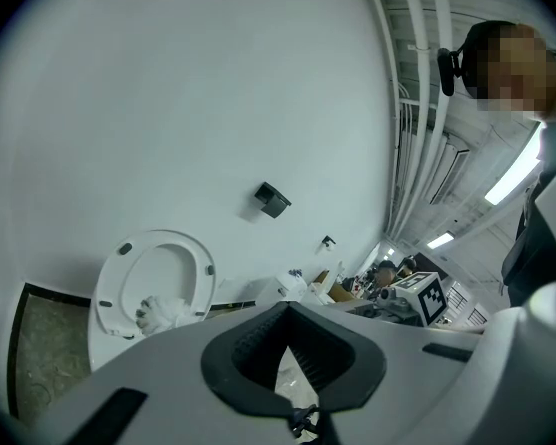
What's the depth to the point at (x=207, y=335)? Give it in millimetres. Around 62 millimetres.
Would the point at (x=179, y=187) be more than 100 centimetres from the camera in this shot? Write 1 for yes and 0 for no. 0
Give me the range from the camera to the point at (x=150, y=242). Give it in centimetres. It's roughly 33.6 centimetres from the lens.
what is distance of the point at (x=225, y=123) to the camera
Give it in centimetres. 54.3 centimetres or so.
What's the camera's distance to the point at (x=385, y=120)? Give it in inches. Roughly 44.9 inches from the viewpoint.
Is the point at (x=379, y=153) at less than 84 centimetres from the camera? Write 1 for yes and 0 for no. 0
